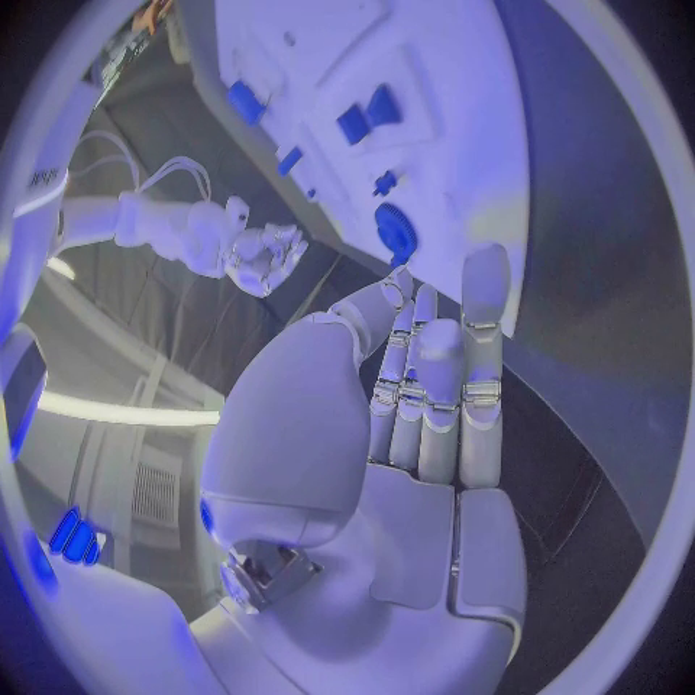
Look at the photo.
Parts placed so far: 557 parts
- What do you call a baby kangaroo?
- A joey
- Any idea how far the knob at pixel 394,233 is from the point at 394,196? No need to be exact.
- 3 cm
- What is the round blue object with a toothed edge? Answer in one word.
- Gear
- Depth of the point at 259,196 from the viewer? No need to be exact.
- 98 cm
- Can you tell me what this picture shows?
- A pale robotic hand reaches toward a white board with several blue parts on it, while another robotic arm is visible on the left.
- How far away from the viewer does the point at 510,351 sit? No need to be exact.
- 17 cm
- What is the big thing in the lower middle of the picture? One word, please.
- Hand
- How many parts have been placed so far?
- 557 parts have been placed so far.
